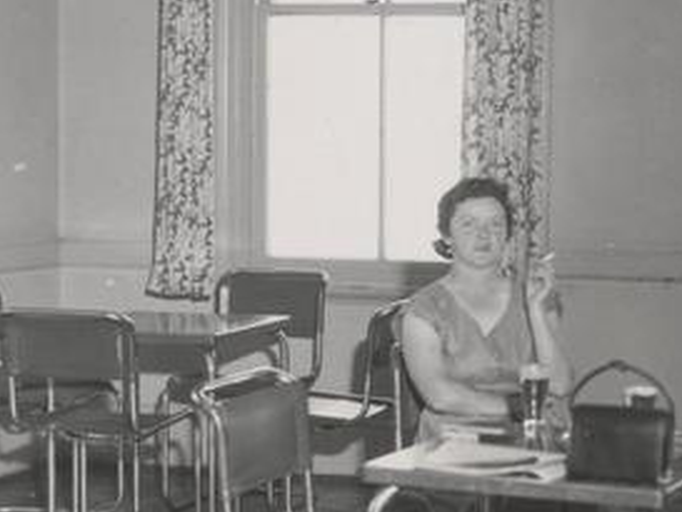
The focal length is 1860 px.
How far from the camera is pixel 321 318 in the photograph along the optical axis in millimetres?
7181

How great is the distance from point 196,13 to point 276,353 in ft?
4.69

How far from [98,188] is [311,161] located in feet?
3.08

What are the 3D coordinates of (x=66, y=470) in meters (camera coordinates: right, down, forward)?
(-1.13, 0.89, 7.86)

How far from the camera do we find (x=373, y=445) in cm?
750

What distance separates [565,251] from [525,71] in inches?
29.5

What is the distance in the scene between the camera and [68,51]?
26.6 ft

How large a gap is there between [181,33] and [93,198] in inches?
34.4

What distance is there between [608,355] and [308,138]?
159 centimetres

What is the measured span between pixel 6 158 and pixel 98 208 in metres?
0.51

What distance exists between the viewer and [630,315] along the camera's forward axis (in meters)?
7.31

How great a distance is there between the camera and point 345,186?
7.86 metres

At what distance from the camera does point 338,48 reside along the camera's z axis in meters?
7.82

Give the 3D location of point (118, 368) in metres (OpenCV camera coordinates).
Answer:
(-0.68, 0.35, 5.85)

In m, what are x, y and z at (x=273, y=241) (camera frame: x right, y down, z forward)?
(-0.28, -0.06, 7.99)

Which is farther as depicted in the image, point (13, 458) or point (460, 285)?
point (13, 458)

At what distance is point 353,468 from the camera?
25.5 ft

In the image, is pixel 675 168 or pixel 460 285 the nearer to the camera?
pixel 460 285

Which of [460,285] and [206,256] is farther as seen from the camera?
[206,256]

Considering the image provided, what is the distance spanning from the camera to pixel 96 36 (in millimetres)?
8065

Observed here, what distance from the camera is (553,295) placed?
4.86m
